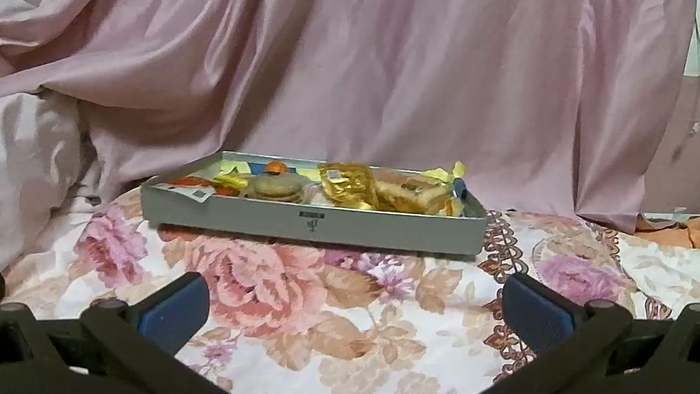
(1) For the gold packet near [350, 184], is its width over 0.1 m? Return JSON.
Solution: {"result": false}
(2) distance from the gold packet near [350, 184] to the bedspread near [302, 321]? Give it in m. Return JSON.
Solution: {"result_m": 0.137}
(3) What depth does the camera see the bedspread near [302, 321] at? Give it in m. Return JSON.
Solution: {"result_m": 0.363}
